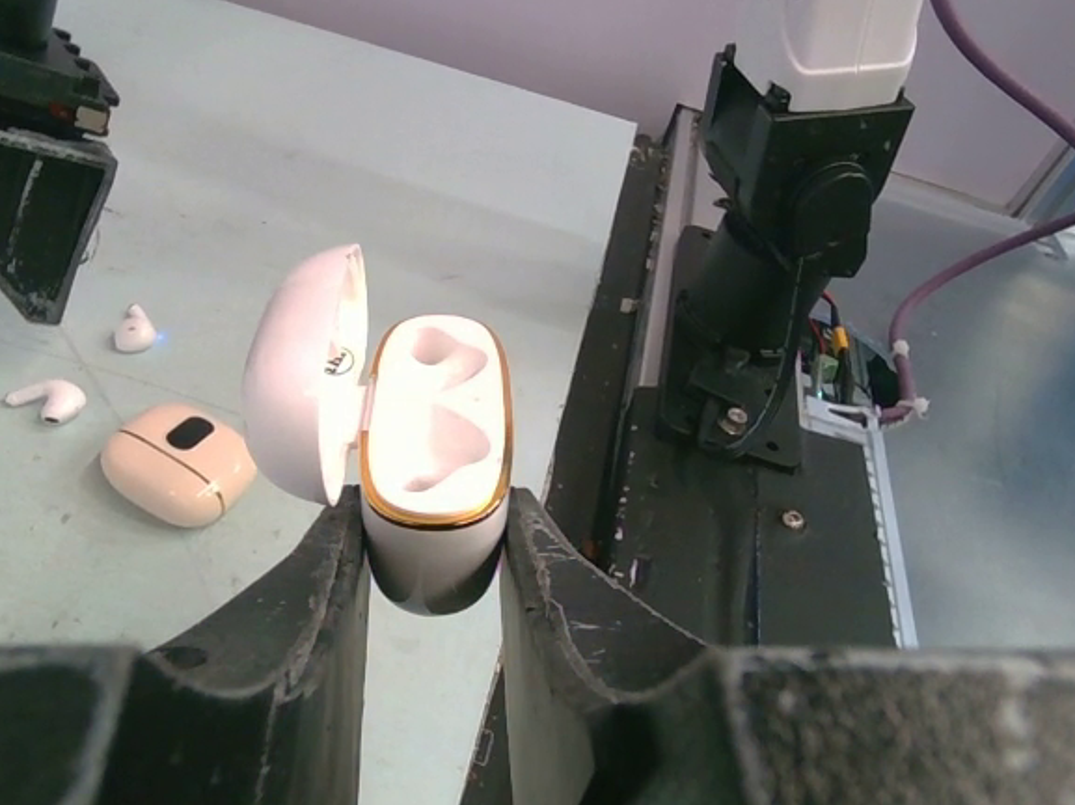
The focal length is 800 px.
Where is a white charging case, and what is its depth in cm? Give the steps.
Position in the image: (420, 410)
Edges: (272, 297), (504, 529)
Size in pixels = √((504 − 272)² + (529 − 297)²) = 328 px
Actual size ≈ 4.8 cm
Depth = focal length × actual size / size in pixels = 800 × 4.8 / 328 = 11.7 cm
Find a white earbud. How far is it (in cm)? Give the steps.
Position in the image: (64, 397)
Edges: (4, 401), (84, 401)
Size in pixels = 84 − 4 = 80 px
Actual size ≈ 3.4 cm
Depth = focal length × actual size / size in pixels = 800 × 3.4 / 80 = 34.0 cm
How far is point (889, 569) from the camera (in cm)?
34.7
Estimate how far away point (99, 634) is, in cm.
26.6
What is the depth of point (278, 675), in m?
0.067
